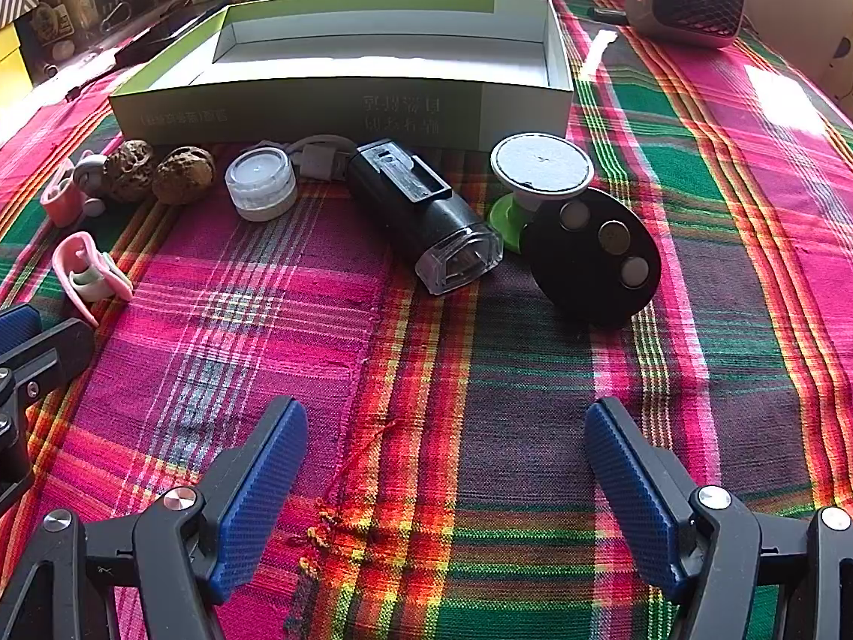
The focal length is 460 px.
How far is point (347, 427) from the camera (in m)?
0.12
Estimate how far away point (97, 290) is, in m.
0.14
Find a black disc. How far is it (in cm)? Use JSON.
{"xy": [593, 258], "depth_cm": 13.6}
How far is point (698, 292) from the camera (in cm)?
14.9
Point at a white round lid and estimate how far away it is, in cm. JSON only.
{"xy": [539, 167], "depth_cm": 14.2}
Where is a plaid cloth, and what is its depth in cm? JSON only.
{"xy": [447, 594], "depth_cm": 9.2}
